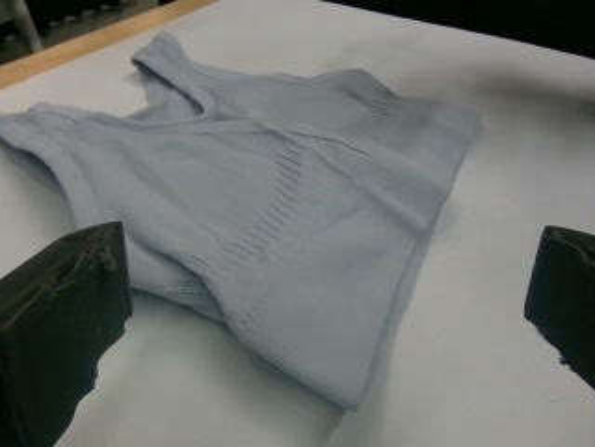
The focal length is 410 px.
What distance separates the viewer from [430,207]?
26.2cm

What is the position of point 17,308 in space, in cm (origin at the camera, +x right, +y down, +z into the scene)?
(-4.0, 1.2, 5.6)

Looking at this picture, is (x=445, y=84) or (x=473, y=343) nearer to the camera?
(x=473, y=343)

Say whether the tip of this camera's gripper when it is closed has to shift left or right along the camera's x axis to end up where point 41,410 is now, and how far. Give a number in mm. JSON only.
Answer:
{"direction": "left", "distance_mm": 47}

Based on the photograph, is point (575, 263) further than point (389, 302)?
No

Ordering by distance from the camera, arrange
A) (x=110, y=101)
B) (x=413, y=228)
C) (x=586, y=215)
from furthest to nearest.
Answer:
(x=110, y=101), (x=586, y=215), (x=413, y=228)

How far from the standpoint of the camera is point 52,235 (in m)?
0.250

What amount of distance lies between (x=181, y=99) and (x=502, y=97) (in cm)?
31.2

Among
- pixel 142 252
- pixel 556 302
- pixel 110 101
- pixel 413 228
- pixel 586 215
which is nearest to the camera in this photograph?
pixel 556 302

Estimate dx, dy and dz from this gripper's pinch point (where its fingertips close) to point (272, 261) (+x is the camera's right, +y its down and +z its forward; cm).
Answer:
(-2.0, 1.2, 9.2)

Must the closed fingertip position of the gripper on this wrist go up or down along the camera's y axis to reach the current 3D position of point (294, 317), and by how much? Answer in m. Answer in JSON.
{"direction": "down", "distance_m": 0.035}

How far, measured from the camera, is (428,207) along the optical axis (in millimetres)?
262

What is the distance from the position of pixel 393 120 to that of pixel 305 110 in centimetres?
7.5

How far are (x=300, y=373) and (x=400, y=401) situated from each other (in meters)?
0.055

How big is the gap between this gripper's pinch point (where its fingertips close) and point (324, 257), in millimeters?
107

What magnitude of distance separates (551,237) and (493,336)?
0.502ft

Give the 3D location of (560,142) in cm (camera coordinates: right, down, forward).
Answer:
(22.7, -7.0, 35.0)

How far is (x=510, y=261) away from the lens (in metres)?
0.251

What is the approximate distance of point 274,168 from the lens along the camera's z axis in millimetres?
251

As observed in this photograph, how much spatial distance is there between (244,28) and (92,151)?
35.2 centimetres

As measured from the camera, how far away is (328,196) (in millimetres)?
246

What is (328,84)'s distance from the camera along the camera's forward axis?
38.4cm

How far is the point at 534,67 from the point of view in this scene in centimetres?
46.1

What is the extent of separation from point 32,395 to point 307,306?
0.141 m

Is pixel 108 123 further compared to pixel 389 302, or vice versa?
pixel 108 123

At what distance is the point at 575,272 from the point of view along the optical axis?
0.249ft

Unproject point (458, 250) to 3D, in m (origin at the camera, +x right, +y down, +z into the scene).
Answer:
(0.101, 0.017, 0.256)
